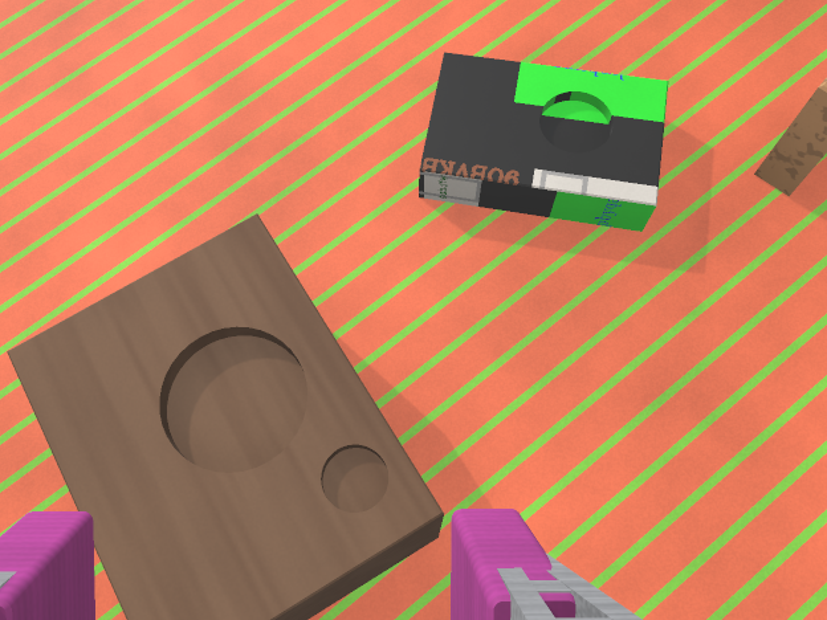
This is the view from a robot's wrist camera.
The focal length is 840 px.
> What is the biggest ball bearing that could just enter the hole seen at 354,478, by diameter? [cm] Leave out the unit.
1.6
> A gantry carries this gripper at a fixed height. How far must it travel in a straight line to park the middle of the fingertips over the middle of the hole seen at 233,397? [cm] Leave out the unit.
5.2
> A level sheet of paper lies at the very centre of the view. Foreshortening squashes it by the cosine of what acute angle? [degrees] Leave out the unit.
21
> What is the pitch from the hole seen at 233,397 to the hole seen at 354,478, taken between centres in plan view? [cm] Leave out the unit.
3.7
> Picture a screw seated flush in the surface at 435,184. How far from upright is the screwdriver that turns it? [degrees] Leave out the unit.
90
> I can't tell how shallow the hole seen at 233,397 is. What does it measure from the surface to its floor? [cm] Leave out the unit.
0.7
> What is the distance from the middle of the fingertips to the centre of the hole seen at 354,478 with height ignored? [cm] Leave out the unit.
2.7
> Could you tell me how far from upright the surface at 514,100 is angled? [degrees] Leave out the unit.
90
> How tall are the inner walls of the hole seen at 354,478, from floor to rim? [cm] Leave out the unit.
0.4
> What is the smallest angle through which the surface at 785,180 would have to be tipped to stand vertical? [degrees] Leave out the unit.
0
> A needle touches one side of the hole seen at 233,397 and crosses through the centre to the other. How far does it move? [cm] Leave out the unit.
3.8
